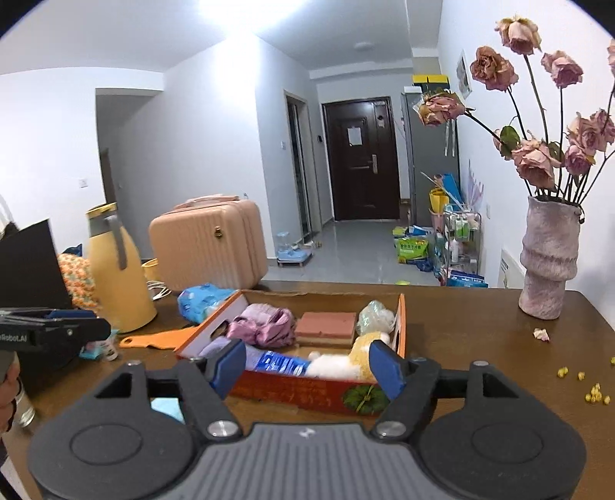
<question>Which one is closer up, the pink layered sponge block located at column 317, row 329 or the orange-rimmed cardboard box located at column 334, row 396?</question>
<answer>orange-rimmed cardboard box</answer>
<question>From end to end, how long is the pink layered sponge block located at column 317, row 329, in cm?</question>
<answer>10.1</answer>
